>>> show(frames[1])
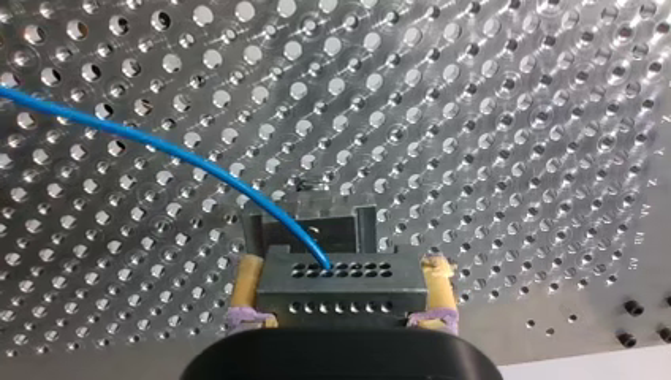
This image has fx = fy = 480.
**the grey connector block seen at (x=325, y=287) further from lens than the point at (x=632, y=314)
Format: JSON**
{"value": false}

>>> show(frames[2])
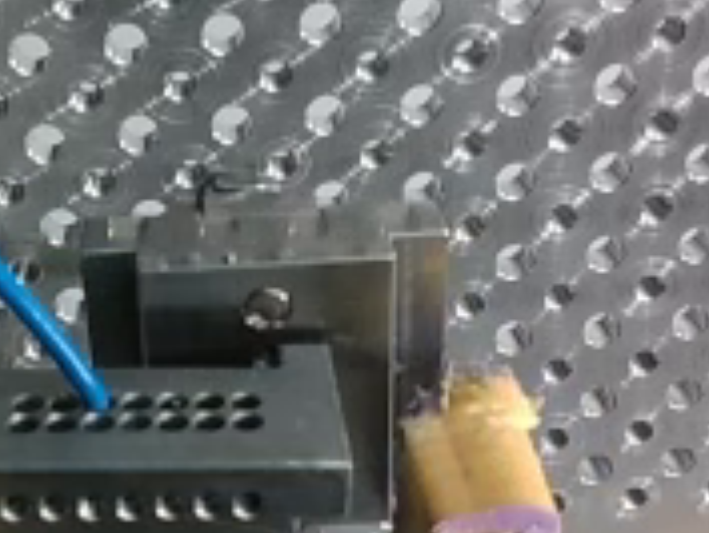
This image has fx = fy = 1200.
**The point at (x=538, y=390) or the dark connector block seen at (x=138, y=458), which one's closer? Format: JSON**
{"value": "dark connector block seen at (x=138, y=458)"}

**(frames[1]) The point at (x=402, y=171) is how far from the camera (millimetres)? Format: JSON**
{"value_mm": 268}

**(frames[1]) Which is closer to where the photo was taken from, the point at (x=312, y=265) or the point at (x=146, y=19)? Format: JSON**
{"value": "point at (x=312, y=265)"}

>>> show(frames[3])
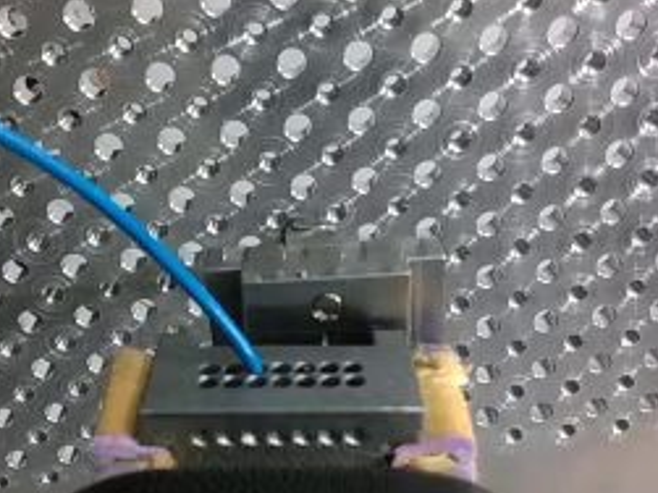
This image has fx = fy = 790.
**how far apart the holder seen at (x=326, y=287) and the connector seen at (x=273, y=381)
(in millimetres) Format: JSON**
{"value_mm": 18}

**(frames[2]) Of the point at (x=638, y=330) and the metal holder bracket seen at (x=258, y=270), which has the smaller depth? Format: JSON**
{"value": "metal holder bracket seen at (x=258, y=270)"}

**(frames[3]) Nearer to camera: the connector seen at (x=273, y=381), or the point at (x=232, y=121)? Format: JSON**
{"value": "connector seen at (x=273, y=381)"}

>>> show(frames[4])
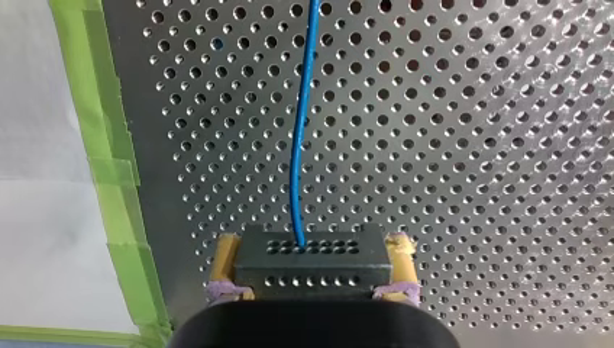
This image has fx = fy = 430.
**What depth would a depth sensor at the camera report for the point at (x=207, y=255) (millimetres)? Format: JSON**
{"value_mm": 413}

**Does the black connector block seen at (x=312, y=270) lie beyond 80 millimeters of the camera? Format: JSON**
{"value": true}

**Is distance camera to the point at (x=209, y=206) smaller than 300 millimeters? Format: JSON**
{"value": false}

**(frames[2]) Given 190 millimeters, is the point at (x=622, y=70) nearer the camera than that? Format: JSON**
{"value": false}

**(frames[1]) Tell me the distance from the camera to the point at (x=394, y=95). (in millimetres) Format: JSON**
{"value_mm": 252}

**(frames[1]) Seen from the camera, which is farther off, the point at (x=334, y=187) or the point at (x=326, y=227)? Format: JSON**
{"value": "point at (x=334, y=187)"}

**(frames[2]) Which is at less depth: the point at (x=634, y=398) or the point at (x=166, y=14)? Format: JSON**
{"value": "point at (x=166, y=14)"}

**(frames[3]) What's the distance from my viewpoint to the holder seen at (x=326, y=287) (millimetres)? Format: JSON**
{"value_mm": 123}

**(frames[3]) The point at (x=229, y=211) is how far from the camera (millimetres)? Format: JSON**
{"value_mm": 254}

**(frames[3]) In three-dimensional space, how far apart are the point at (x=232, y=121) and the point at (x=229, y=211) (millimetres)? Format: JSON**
{"value_mm": 29}

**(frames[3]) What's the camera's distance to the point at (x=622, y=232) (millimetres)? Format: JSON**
{"value_mm": 267}

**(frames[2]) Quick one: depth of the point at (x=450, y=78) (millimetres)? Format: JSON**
{"value_mm": 251}

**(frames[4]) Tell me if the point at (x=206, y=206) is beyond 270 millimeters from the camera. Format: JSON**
{"value": true}

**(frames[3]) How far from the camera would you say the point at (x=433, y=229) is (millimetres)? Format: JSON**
{"value_mm": 263}

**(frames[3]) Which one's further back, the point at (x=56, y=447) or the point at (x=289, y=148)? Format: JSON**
{"value": "point at (x=56, y=447)"}

